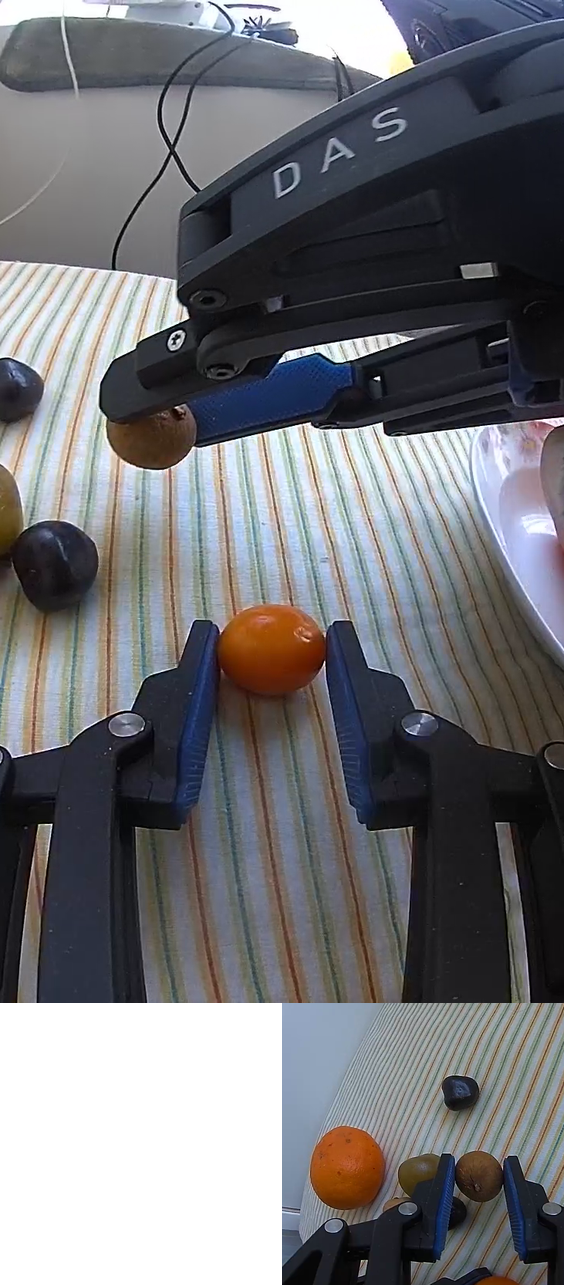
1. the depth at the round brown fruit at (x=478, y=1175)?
11.4cm
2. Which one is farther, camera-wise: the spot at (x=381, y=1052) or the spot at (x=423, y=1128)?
The spot at (x=381, y=1052)
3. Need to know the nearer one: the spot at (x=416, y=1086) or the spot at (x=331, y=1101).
The spot at (x=416, y=1086)
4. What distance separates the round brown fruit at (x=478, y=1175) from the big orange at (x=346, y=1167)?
11.1cm
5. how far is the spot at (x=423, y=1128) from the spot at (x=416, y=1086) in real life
3.9cm
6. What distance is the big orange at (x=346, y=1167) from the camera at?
18.4cm
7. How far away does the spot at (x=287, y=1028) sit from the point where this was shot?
24.1cm
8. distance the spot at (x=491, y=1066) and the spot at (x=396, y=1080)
9.8cm
